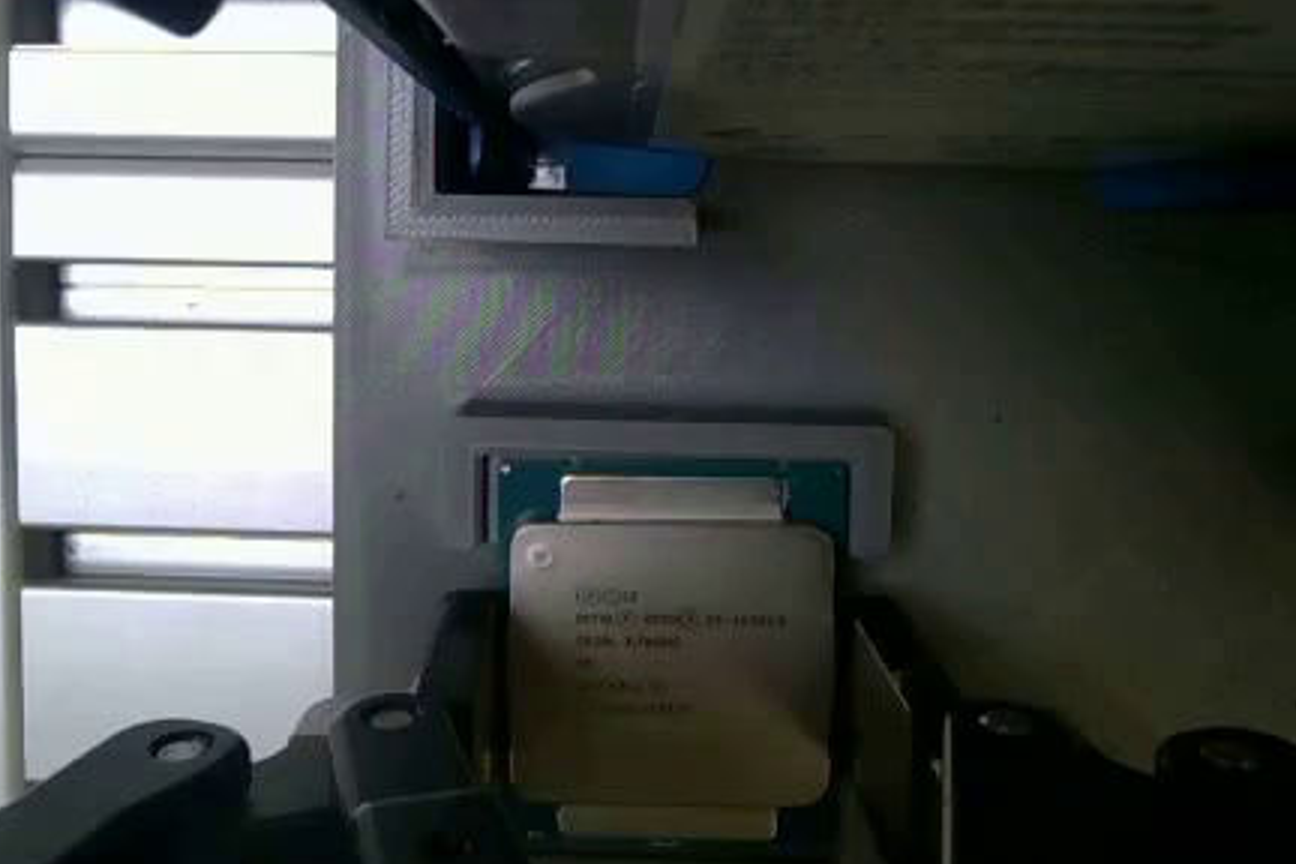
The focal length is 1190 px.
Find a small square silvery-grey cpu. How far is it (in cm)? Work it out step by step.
Location: (673, 646)
Edge pixels: (670, 526), (670, 802)
Span in pixels = 802 − 526 = 276 px
Real span ≈ 3.3 cm
Depth = focal length × real span / span in pixels = 1190 × 3.3 / 276 = 14.2 cm
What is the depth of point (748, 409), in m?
0.16
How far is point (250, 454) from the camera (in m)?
0.17
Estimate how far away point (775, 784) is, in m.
0.14
